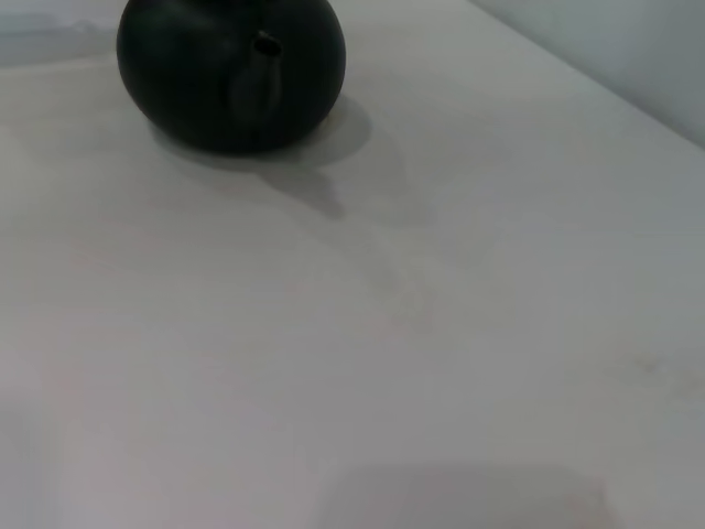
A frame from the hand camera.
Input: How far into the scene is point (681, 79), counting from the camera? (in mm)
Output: 443
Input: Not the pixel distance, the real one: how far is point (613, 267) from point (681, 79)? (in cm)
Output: 18.6
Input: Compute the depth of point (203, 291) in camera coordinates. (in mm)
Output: 298
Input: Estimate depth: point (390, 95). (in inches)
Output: 18.3
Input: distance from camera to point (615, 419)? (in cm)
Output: 26.0
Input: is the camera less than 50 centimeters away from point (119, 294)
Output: yes
